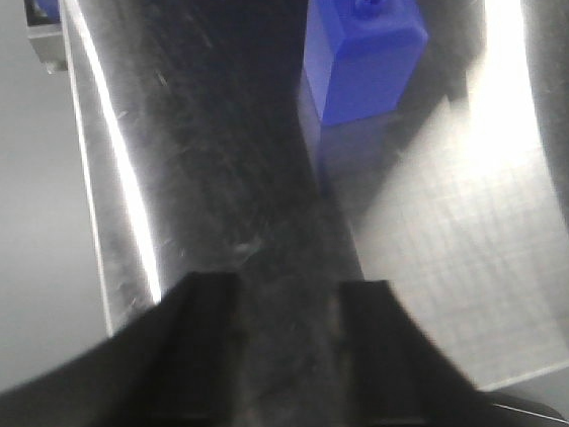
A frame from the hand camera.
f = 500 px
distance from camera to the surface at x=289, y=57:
292 millimeters
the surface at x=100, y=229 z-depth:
260 millimeters
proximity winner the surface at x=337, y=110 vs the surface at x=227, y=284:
the surface at x=227, y=284
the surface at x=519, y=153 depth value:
275 millimeters
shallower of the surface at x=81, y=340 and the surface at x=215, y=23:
the surface at x=215, y=23
